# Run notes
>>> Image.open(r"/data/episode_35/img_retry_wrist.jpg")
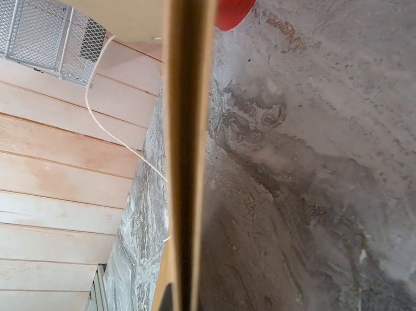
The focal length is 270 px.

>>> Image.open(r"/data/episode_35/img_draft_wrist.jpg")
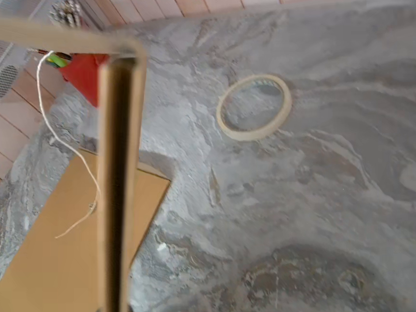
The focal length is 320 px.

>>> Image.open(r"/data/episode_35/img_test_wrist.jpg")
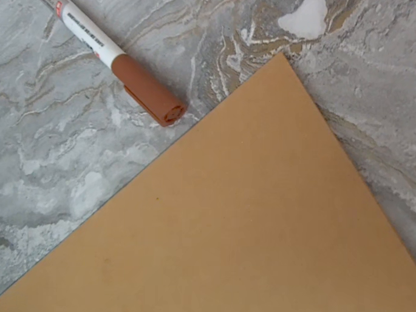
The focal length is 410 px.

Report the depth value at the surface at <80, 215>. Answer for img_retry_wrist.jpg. 22 in
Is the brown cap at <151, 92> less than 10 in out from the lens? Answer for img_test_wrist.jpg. yes
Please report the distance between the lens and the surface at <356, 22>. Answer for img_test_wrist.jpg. 6 in
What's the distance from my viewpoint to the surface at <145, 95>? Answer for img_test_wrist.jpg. 8 in
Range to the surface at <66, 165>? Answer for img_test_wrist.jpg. 9 in
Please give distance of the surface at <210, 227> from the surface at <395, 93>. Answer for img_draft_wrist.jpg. 9 in
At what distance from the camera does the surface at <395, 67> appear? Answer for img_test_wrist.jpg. 6 in
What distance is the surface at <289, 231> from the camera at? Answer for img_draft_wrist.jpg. 14 in
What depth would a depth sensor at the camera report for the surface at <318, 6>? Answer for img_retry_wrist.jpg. 9 in
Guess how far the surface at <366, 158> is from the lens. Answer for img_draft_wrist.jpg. 15 in
